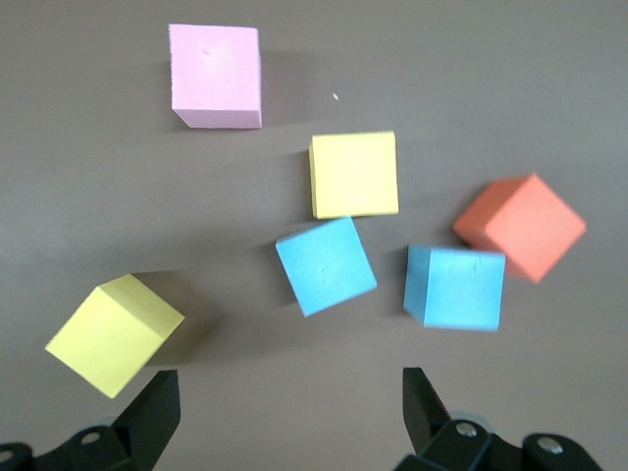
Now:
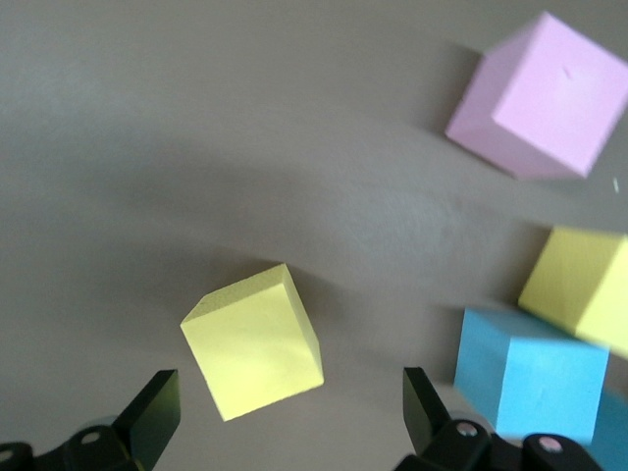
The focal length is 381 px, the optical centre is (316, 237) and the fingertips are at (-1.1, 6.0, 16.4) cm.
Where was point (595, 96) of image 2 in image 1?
[235, 57]
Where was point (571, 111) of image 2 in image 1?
[225, 75]
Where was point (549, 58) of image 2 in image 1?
[187, 50]
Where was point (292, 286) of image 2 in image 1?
[133, 285]
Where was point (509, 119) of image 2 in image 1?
[184, 103]
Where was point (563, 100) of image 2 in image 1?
[215, 71]
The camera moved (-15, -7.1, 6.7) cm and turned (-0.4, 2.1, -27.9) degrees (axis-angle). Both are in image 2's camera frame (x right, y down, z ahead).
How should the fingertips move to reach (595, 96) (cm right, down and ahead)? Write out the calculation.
Match in image 1: (235, 57)
Lens distortion: small
Corrected for the turn = (235, 57) rotated by (0.4, -2.1, 27.9) degrees = (316, 33)
Disparity in x = 316 - 595 = -279 px
Pixels from centre = 316 - 316 = 0 px
Depth = (focal length * move right - pixels from centre * move ahead) / disparity = (381 * (-15) - 0 * 6.7) / (-279) = (-5715 - 0) / (-279) = -5715 / (-279) = 20.5 cm
Right of the camera ~ 15.2 cm
Down from the camera ~ -7.7 cm
Offset = (right, down, depth) - fingertips = (15.2, -7.7, 20.5) - (-1.1, 6.0, 16.4) = (16.3, -13.7, 4.1) cm
Between the fingers? no
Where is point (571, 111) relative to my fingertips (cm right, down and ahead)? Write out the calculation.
Match in image 1: (225, 75)
Lens distortion: small
Corrected for the turn = (225, 75) rotated by (0.4, -2.1, 27.9) degrees = (299, 44)
Disparity in x = 299 - 571 = -272 px
Pixels from centre = 299 - 316 = -17 px
Depth = (focal length * move right - pixels from centre * move ahead) / disparity = (381 * (-15) - (-17) * 6.7) / (-272) = (-5715 - (-113.9)) / (-272) = -5601.1 / (-272) = 20.6 cm
Right of the camera ~ 14.0 cm
Down from the camera ~ -6.9 cm
Offset = (right, down, depth) - fingertips = (14.0, -6.9, 20.6) - (-1.1, 6.0, 16.4) = (15.1, -12.9, 4.2) cm
Between the fingers? no
